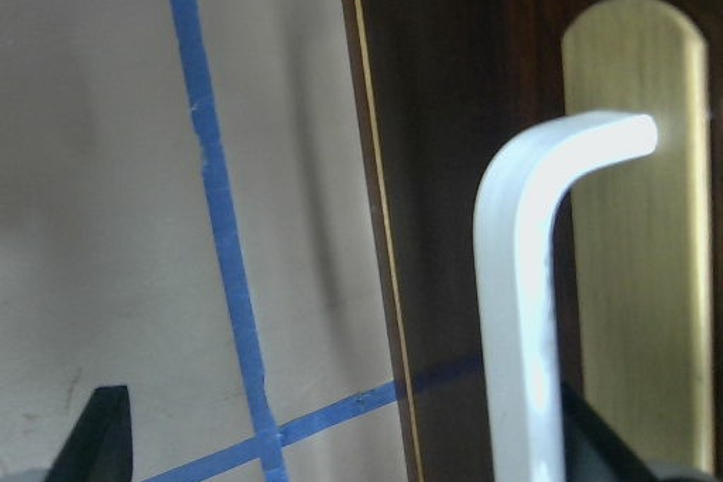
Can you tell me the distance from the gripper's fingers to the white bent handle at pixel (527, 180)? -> approximately 72 mm
